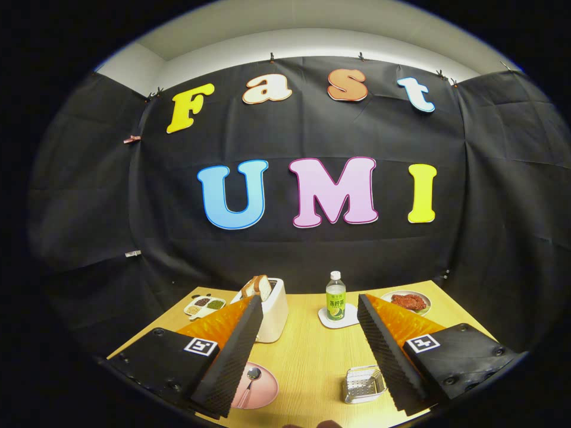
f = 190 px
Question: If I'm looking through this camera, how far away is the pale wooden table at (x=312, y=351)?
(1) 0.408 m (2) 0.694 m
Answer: 1

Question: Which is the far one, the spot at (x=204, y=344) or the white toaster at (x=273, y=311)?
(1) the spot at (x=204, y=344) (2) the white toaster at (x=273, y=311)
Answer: 2

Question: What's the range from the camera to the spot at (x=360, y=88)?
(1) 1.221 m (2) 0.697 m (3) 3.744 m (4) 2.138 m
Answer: 2

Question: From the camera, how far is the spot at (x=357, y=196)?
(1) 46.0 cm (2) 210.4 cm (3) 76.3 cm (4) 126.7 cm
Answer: 3

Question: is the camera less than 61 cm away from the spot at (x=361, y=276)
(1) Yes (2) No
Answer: 2

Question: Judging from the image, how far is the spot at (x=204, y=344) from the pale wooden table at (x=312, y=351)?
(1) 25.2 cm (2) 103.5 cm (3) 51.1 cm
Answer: 3

